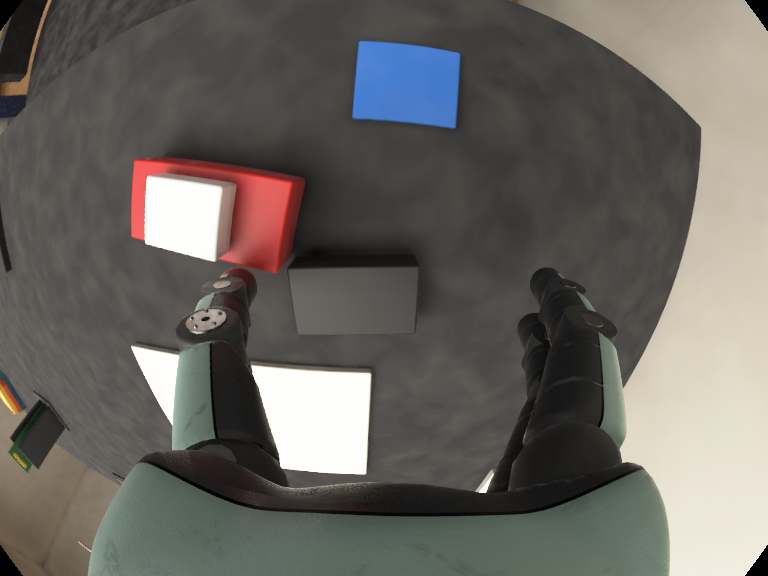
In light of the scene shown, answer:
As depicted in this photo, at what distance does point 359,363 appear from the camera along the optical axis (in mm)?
246

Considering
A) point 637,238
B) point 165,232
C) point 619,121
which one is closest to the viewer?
point 165,232

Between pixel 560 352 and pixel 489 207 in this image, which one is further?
pixel 489 207

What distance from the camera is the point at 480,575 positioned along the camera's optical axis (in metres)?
0.01

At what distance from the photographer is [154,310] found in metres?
0.21

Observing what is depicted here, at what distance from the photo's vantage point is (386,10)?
0.411 feet

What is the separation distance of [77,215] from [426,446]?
0.50 meters

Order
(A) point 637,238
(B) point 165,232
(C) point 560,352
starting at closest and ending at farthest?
1. (C) point 560,352
2. (B) point 165,232
3. (A) point 637,238

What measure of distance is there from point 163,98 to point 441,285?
27.9 cm

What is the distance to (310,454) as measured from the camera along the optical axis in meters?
0.30

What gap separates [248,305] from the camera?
13.9 cm

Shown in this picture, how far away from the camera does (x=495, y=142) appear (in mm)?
171

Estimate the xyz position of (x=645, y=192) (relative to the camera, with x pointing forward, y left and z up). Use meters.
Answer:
(0.185, -0.271, 0.099)

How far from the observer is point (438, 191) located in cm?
18.6

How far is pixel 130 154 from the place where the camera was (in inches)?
5.85

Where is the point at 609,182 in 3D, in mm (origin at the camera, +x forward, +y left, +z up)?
(183, -206, 97)

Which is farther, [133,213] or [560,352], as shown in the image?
[133,213]

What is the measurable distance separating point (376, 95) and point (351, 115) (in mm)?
22

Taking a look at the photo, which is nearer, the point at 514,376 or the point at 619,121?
the point at 619,121

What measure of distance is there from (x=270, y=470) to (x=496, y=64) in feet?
0.81

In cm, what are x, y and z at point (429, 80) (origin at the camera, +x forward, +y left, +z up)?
(14.7, -3.0, 13.8)

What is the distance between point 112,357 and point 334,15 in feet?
1.47

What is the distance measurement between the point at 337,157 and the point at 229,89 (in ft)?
0.33
